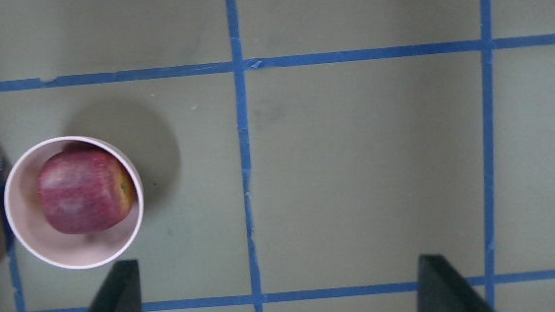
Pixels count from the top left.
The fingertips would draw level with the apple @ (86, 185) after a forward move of 0.223 meters.
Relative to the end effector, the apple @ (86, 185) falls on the left.
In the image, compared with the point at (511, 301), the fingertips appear higher.
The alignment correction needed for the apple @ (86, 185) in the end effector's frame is 0.146 meters to the left and 0.035 meters down.
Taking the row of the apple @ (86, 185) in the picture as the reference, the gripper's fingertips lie below it.
